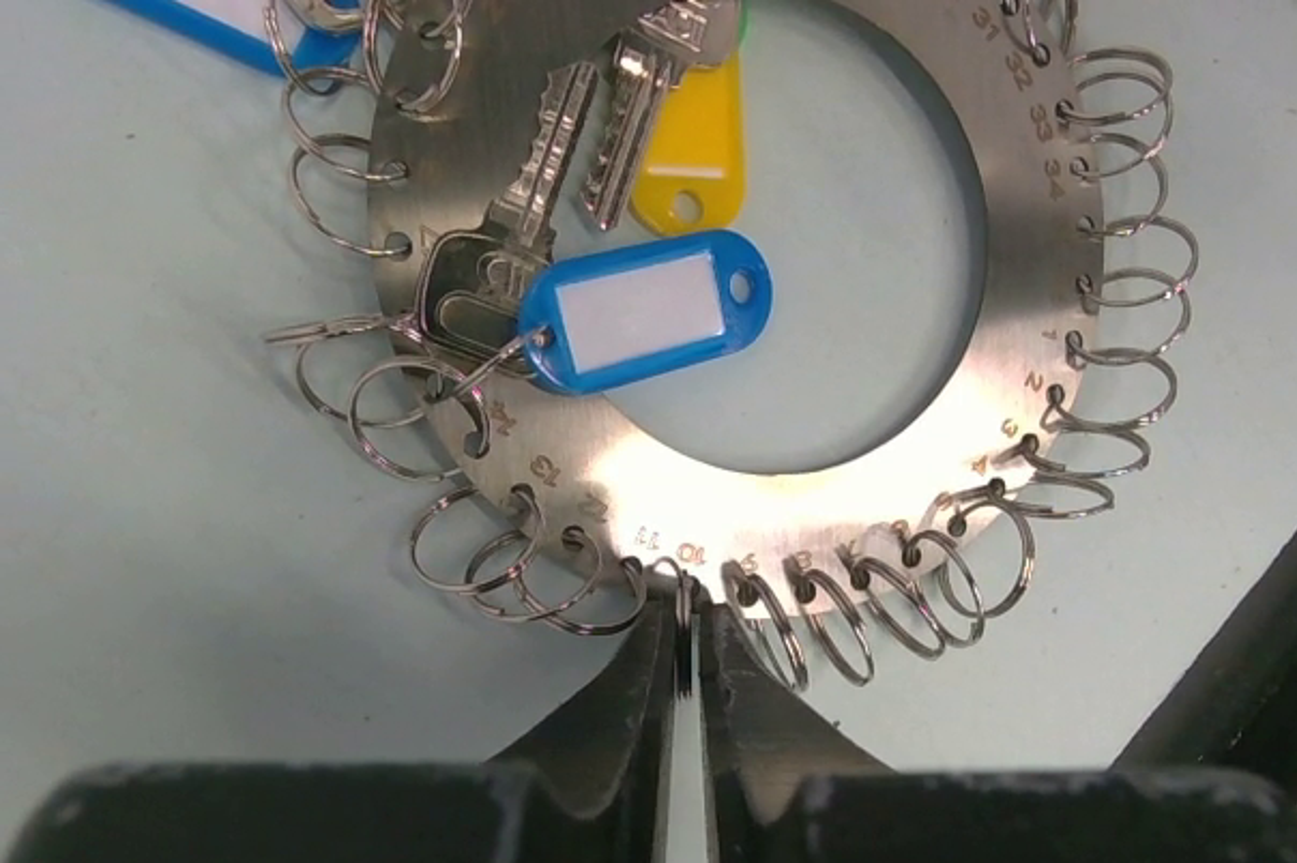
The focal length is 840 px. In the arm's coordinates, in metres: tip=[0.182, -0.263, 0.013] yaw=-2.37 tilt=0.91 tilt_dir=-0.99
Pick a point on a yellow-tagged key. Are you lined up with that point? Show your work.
Yellow-tagged key: at (690, 187)
Spot straight below the gripper: (678, 618)
Offset right in the picture: about 0.002 m
Offset up in the picture: about 0.079 m
Picture right, in the arm's axes = (cos(yaw), sin(yaw)) = (cos(-2.37), sin(-2.37)) = (-0.717, -0.697)
Picture up, in the arm's axes = (-sin(yaw), cos(yaw)) = (0.697, -0.717)
Move = offset right * picture right + offset up * picture up = 0.002 * (-0.717, -0.697) + 0.079 * (0.697, -0.717) = (0.054, -0.058) m
New position = tip + move = (0.182, -0.263) + (0.054, -0.058) = (0.236, -0.321) m
Length of the move = sqrt(0.054^2 + (-0.058)^2) = 0.079 m
Lined up (within 0.02 m)? 0.079 >= 0.02, so no
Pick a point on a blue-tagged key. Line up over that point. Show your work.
Blue-tagged key: at (613, 320)
Spot straight below the gripper: (678, 618)
Offset right in the picture: about -0.012 m
Offset up in the picture: about 0.052 m
Picture right, in the arm's axes = (cos(yaw), sin(yaw)) = (cos(-2.37), sin(-2.37)) = (-0.717, -0.697)
Picture up, in the arm's axes = (-sin(yaw), cos(yaw)) = (0.697, -0.717)
Move = offset right * picture right + offset up * picture up = -0.012 * (-0.717, -0.697) + 0.052 * (0.697, -0.717) = (0.045, -0.029) m
New position = tip + move = (0.182, -0.263) + (0.045, -0.029) = (0.227, -0.292) m
Length of the move = sqrt(0.045^2 + (-0.029)^2) = 0.054 m
Lined up before the move (within 0.02 m)? 0.054 >= 0.02, so no
